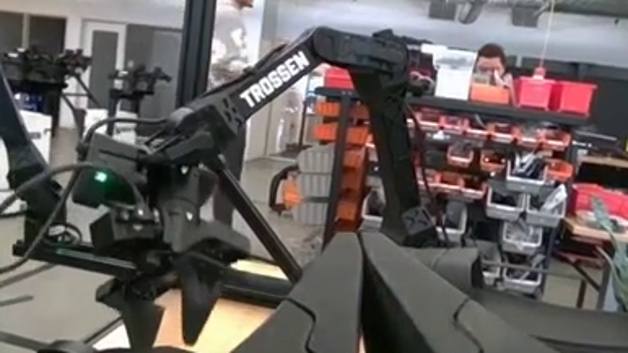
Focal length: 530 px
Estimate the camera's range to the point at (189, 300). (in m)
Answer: approximately 0.476m
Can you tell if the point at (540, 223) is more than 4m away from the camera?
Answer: no
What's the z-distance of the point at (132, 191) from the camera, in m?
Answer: approximately 0.528m
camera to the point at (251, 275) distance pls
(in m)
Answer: approximately 0.810m
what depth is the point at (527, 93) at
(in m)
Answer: approximately 2.010m
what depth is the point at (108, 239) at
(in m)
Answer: approximately 0.484m
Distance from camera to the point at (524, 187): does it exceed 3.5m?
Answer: no
